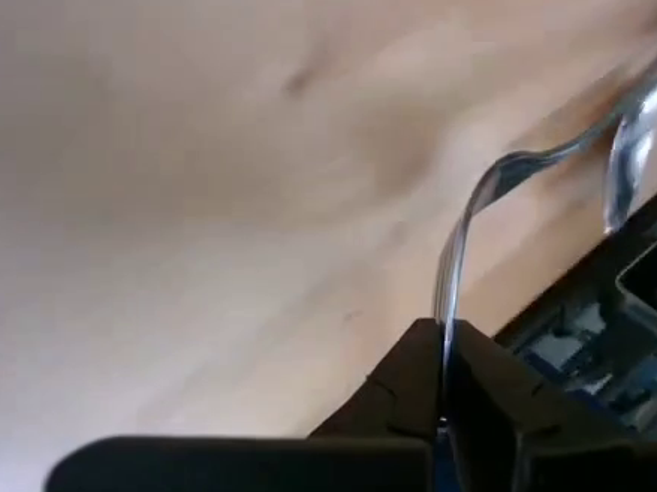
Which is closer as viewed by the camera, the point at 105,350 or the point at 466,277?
the point at 105,350

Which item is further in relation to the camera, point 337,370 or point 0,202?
point 337,370

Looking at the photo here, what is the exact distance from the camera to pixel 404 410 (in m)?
0.063

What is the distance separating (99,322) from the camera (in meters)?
0.102

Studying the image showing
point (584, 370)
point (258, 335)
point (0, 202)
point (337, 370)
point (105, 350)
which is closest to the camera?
point (0, 202)

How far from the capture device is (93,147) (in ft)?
0.281

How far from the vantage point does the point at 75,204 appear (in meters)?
0.088

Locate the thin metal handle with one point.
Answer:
(454, 265)

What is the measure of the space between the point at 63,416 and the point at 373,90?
0.098 meters

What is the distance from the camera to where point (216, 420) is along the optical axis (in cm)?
13.6

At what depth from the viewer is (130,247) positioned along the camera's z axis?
98 millimetres

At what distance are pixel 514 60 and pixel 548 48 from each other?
0.58 inches

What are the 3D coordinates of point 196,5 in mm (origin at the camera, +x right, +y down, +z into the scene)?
(-21, -40, 83)

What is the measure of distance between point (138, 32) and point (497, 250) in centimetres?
13.3

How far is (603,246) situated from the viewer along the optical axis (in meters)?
0.214

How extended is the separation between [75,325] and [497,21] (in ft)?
0.388

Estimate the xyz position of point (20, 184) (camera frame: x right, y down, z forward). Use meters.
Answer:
(-0.049, -0.010, 0.083)

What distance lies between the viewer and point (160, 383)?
0.390ft
